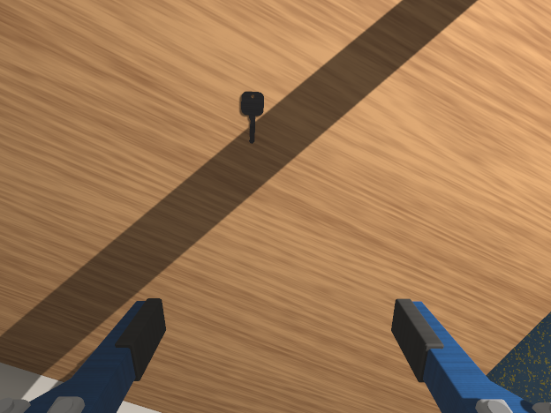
> From this vantage point, how far off is the key at <252, 109> (m)? Answer in a sentence.
It's 0.347 m away.
> Work out how far pixel <233, 299> is from the key at <252, 109>. In m, please. Tell me briefly.
0.285 m or so.
> I need the actual distance from pixel <472, 351> to pixel <60, 117>, not the on-screen one. In m, please. Tell me briefly.
Straight line: 0.710 m.
> Between pixel <60, 117> and pixel <280, 408>, which is at greater depth? Answer in a sentence.
Pixel <280, 408> sits farther back.
> How far does the camera sit from pixel <4, 3> (m)? Tell me briefly.
0.311 m or so.
> What distance is pixel <472, 351> from the camera at (m)? Answer in a sentence.
Its depth is about 0.486 m.
> What is the Euclidean distance between pixel <299, 27> and pixel <515, 9> (m)? Answer in a sentence.
I get 0.235 m.
